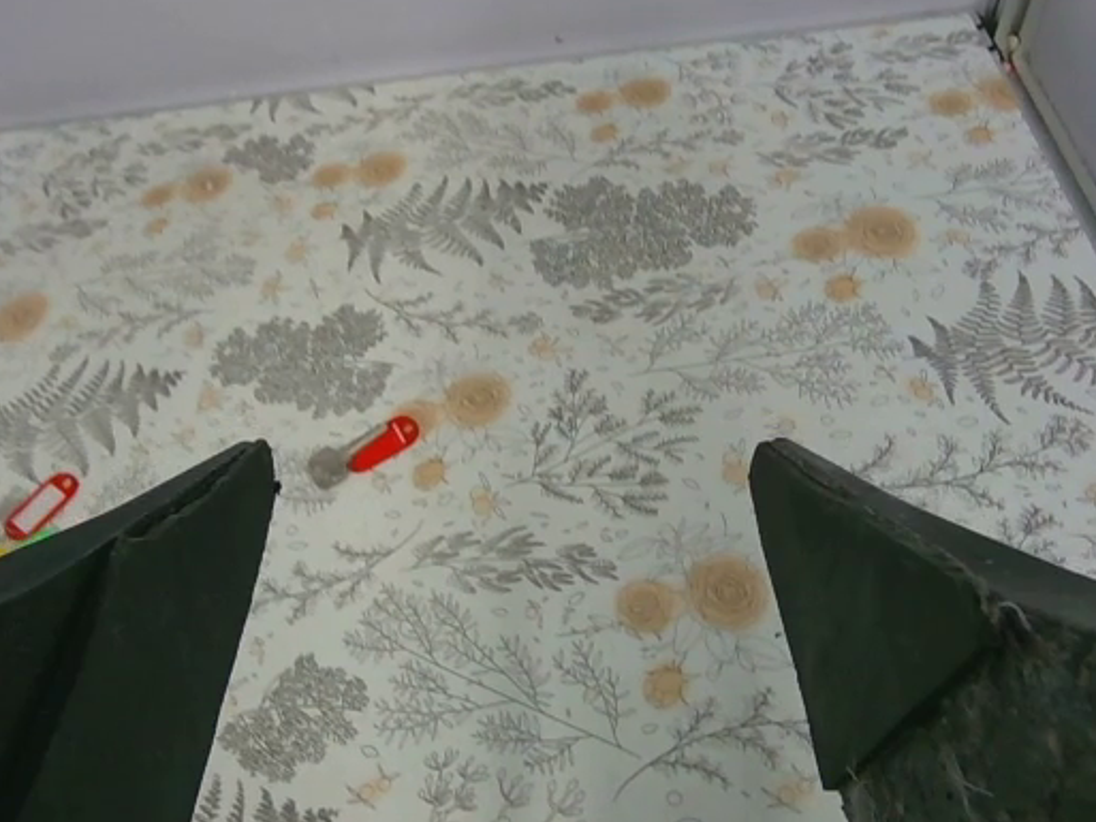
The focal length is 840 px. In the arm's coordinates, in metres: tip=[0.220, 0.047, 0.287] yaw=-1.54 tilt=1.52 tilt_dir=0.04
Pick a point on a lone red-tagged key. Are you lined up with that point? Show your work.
Lone red-tagged key: at (372, 447)
Where the gripper would land if lowered straight down: (622, 768)
Gap right in the picture ~ -0.134 m
Gap up in the picture ~ 0.176 m
Picture right, in the arm's axes = (cos(yaw), sin(yaw)) = (cos(-1.54), sin(-1.54)) = (0.031, -1.000)
Picture up, in the arm's axes = (-sin(yaw), cos(yaw)) = (1.000, 0.031)
Move = gap right * picture right + gap up * picture up = -0.134 * (0.031, -1.000) + 0.176 * (1.000, 0.031) = (0.172, 0.139) m
New position = tip + move = (0.220, 0.047) + (0.172, 0.139) = (0.392, 0.186) m
Distance to move = sqrt(0.172**2 + 0.139**2) = 0.221 m
Lined up (within 0.02 m)? 0.221 >= 0.02, so no
